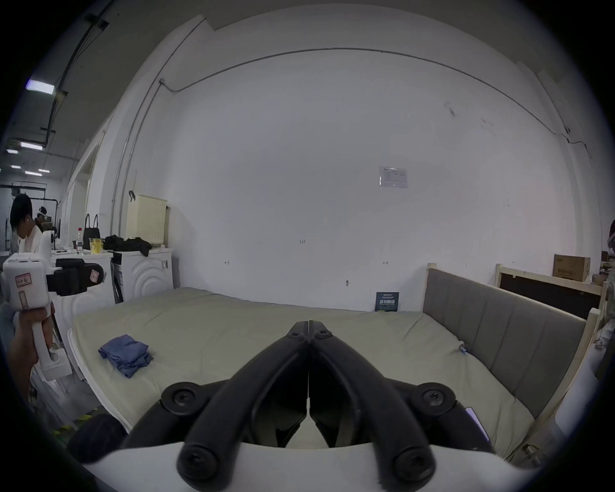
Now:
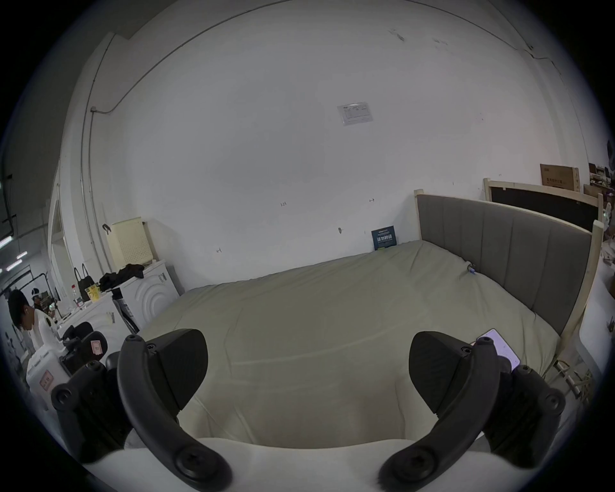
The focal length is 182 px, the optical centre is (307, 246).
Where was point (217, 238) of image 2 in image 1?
[230, 250]
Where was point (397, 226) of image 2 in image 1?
[402, 294]
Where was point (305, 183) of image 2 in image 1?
[328, 229]
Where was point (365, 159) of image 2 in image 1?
[390, 222]
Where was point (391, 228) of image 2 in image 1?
[396, 294]
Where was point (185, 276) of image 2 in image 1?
[186, 273]
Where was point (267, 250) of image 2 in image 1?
[272, 279]
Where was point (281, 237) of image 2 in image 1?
[290, 272]
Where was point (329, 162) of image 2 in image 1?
[356, 216]
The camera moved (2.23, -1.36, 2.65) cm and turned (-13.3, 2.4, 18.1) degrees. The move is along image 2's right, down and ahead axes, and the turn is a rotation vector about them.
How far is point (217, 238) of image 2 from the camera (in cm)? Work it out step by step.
Same point in image 1: (230, 250)
Lens distortion: too large to triangulate
Estimated depth ≈ 136.2 cm
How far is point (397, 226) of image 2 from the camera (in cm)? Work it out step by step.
Same point in image 1: (402, 294)
Lens distortion: too large to triangulate
Estimated depth ≈ 123.4 cm
